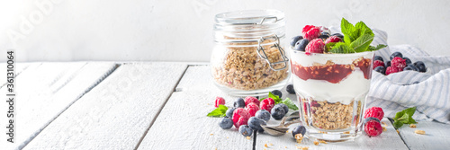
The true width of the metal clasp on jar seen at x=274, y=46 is 0.026 metres.
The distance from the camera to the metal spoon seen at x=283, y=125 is 0.817 metres.
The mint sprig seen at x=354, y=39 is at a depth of 0.751 metres.
